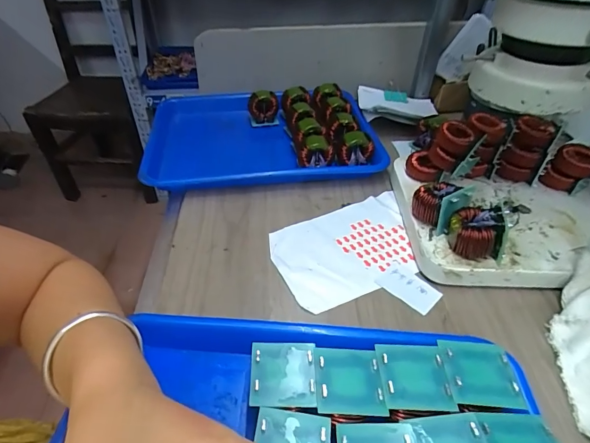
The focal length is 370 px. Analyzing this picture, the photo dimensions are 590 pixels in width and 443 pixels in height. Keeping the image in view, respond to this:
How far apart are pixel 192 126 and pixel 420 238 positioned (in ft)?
1.34

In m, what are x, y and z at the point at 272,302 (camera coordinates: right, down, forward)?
(-0.023, 0.080, 0.361)

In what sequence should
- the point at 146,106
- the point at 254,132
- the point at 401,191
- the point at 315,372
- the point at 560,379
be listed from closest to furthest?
the point at 315,372
the point at 560,379
the point at 401,191
the point at 254,132
the point at 146,106

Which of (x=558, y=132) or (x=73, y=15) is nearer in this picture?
(x=558, y=132)

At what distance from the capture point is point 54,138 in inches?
57.97

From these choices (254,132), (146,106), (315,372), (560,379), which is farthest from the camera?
(146,106)

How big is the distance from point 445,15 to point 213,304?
54.6 centimetres

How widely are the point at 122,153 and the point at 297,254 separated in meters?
1.35

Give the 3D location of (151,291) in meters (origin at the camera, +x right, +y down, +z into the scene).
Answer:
(-0.146, 0.071, 0.360)

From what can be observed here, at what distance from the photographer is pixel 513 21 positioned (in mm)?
301

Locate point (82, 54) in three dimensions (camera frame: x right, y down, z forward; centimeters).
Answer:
(-99.8, -78.4, 165.5)

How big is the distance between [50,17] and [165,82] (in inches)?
33.60

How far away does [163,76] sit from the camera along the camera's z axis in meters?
1.31

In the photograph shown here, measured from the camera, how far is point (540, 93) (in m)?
0.30

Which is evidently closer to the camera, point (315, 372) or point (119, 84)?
point (315, 372)

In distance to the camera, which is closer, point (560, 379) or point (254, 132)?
point (560, 379)

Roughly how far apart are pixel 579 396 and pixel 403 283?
0.16 m

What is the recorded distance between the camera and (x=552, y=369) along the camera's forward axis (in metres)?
0.32

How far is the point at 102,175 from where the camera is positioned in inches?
62.99

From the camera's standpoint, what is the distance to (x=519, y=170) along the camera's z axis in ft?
1.51

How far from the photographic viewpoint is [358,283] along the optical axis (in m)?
0.38

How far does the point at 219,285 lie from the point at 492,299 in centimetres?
26.9

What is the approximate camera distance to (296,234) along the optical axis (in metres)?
0.43
